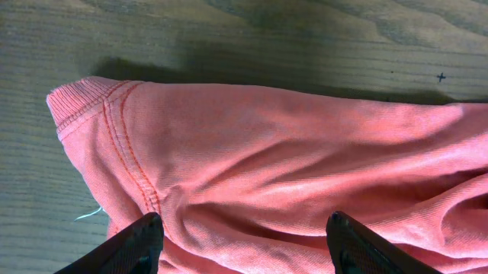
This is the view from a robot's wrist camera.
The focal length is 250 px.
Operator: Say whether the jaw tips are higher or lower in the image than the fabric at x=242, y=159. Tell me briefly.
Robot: The jaw tips are lower in the image.
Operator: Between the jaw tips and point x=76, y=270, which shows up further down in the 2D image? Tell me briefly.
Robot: Point x=76, y=270 is further down in the 2D image.
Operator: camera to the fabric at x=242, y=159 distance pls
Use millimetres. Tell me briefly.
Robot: 141 millimeters or so.
